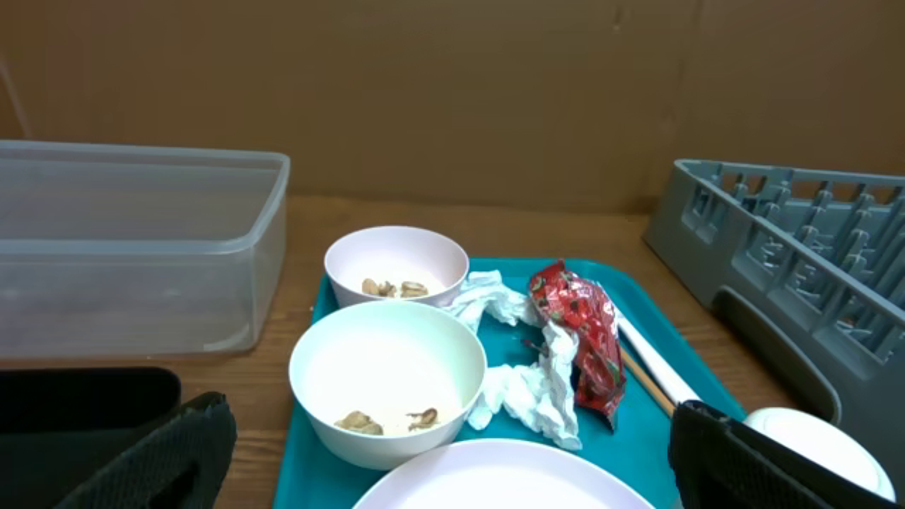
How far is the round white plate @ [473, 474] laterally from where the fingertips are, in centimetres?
1.1 centimetres to the right
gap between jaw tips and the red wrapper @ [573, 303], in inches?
approx. 10.4 inches
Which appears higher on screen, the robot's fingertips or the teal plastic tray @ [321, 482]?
the robot's fingertips
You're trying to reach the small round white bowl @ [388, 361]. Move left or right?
left
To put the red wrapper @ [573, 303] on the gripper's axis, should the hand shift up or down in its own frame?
down
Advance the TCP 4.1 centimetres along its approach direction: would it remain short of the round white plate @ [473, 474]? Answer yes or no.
yes
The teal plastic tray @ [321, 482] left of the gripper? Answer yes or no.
yes
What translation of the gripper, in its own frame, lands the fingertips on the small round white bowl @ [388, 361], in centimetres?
4.5 centimetres to the left, 13.3 centimetres down, 18.3 centimetres forward
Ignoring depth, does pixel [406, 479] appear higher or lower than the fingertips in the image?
lower
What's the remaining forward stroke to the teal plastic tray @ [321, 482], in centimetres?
approx. 10.2 centimetres
